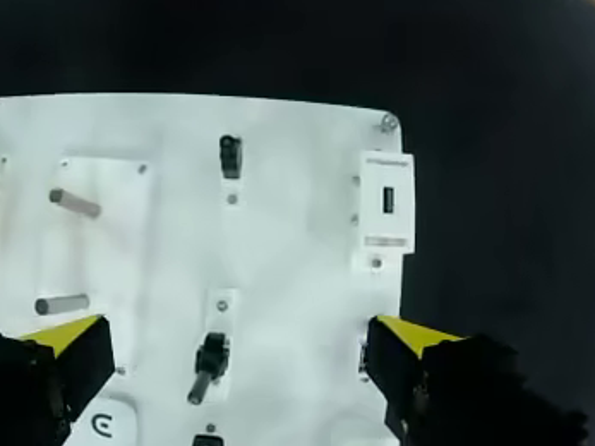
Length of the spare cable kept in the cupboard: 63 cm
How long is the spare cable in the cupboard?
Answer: The spare cable is 63 cm long.
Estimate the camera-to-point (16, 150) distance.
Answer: 176 millimetres
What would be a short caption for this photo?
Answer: Gripper over a white board
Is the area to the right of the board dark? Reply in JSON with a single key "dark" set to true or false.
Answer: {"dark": true}
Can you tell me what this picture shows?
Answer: A white board with pegs, black fittings and a white block mounted on it sits against a dark background, with black and yellow gripper fingers at the bottom of the view.
